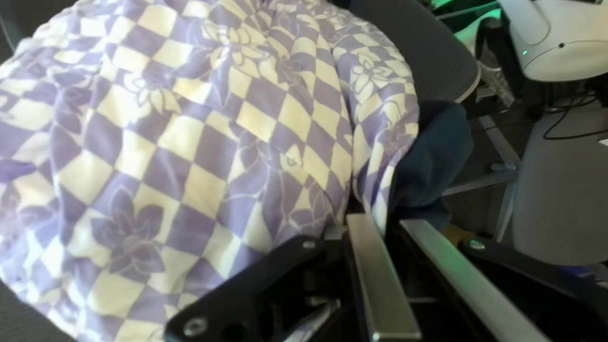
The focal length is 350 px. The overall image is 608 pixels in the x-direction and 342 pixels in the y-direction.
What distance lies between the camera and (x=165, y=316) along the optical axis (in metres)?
0.13

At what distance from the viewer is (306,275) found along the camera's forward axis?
0.381 ft

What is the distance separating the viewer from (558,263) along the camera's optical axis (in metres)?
1.12

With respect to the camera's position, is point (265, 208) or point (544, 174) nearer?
point (265, 208)

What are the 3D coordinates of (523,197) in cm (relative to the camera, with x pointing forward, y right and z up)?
(105.0, 65.7, -7.4)

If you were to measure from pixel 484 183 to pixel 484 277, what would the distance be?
1590mm

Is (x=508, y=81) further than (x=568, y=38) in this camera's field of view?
Yes

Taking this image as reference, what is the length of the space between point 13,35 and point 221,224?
0.57m

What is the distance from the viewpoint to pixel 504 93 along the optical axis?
0.61m

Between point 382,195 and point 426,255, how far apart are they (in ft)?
0.10

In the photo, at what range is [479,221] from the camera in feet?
5.34

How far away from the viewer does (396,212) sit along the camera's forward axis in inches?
5.87

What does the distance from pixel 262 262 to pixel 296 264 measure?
11 millimetres

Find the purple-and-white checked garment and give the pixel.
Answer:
[213, 132]

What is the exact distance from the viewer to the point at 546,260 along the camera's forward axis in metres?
1.11

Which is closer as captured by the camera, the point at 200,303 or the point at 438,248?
the point at 200,303

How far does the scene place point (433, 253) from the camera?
0.11 metres

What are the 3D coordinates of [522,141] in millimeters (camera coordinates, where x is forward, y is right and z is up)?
(1590, 993, 142)
